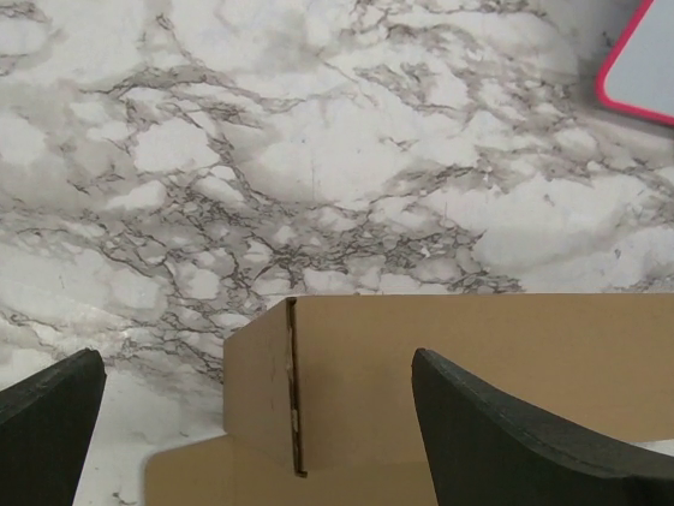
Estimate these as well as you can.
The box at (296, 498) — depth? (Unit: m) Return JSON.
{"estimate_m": 0.352}
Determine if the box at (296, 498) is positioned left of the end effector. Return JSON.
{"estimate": false}
